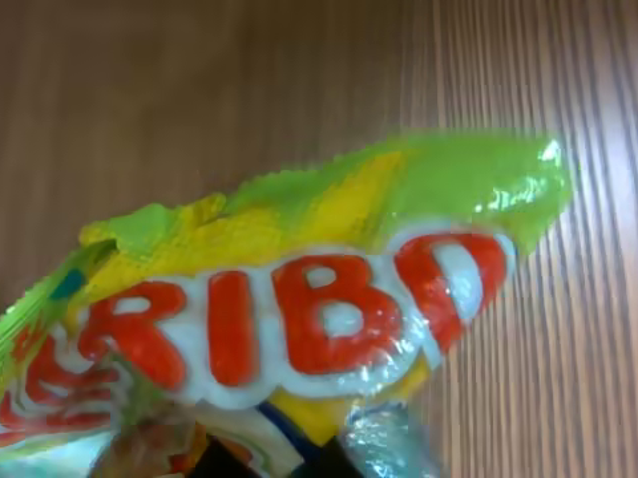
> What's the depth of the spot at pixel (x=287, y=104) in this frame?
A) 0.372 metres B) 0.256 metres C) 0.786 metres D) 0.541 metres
B)
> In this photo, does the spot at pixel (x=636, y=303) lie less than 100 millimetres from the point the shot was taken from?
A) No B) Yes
A)
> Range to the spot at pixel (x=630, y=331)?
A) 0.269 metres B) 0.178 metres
A)
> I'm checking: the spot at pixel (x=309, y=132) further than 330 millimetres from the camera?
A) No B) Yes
A)
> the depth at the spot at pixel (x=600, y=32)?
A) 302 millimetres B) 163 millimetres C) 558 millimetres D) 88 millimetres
A)
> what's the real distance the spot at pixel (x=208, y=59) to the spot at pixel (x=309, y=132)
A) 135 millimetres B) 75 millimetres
B)
